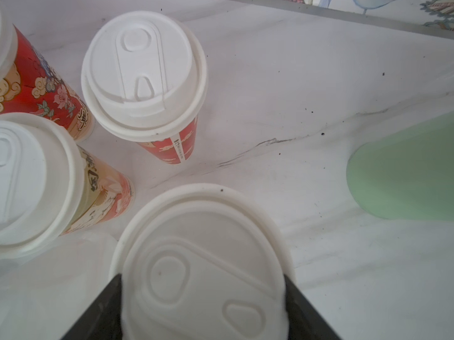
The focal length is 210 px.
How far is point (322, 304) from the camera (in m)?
0.273
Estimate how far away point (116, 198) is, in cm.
22.3
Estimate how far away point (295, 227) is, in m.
0.290
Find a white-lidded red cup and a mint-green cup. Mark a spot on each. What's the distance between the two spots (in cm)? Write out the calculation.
White-lidded red cup: pixel (144, 73), depth ≈ 13.4 cm
Mint-green cup: pixel (431, 172), depth ≈ 19.6 cm
Offset across the image ≈ 26.0 cm
Depth offset = 19.6 - 13.4 = 6.2 cm
Total distance = √(offset across the image² + depth offset²) = √(26.0² + 6.2²) = 26.7 cm
